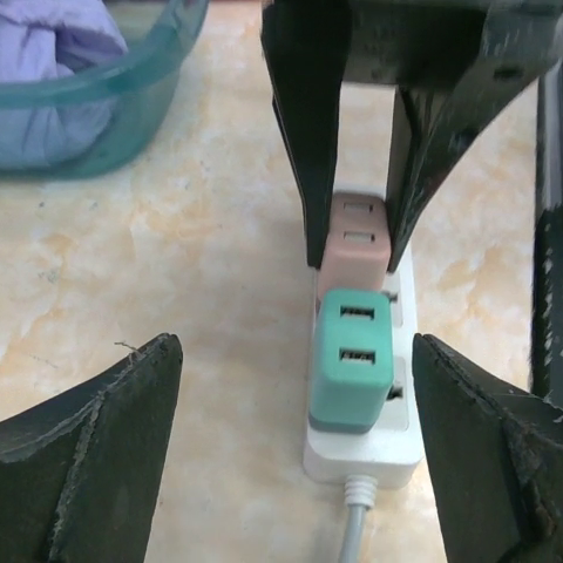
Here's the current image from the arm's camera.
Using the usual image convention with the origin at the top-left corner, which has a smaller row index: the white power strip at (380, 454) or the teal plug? The teal plug.
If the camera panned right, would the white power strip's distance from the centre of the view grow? No.
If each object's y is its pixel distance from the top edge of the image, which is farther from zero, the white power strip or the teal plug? The white power strip.
